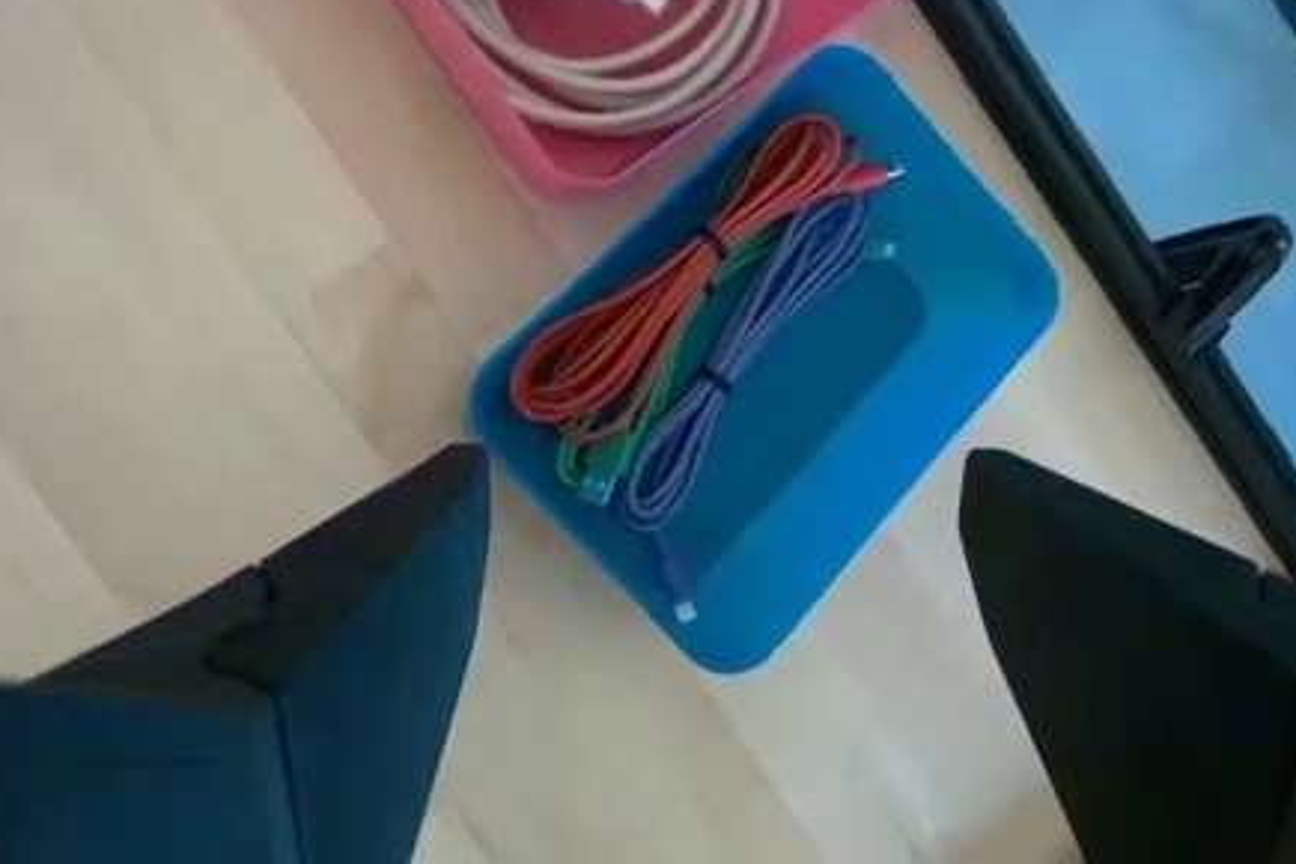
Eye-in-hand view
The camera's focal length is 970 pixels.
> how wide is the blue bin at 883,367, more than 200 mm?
No.
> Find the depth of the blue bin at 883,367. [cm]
Approx. 39.4 cm.
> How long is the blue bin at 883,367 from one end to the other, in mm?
Approx. 193 mm.
